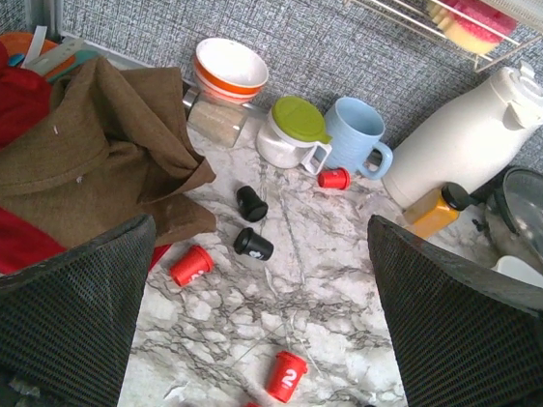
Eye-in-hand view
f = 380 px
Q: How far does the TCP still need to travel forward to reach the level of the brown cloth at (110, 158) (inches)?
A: 7.4 in or so.
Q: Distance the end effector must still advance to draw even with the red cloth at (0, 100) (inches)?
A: 10.6 in from the fingertips.
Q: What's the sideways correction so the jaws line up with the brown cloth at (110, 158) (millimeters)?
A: Around 155 mm to the left.
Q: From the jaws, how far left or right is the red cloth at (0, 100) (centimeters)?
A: Close to 30.3 cm to the left.
